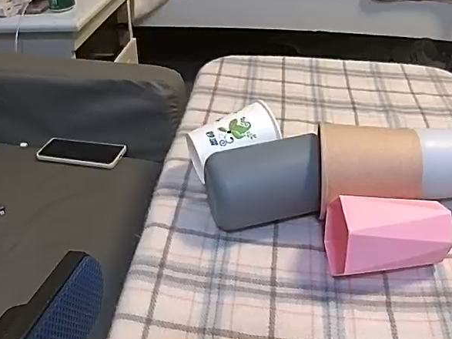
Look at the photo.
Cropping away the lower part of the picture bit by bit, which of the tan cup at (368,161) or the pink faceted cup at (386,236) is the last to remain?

The tan cup

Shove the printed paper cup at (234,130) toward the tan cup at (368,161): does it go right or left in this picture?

Right

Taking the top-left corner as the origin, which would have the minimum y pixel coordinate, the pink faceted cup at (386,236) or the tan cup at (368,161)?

The tan cup

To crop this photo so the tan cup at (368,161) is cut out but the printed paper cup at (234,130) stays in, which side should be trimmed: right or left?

Right

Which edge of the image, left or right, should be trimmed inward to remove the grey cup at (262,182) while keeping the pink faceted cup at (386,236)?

Left

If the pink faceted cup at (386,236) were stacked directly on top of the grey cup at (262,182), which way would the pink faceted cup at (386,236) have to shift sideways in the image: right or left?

Left

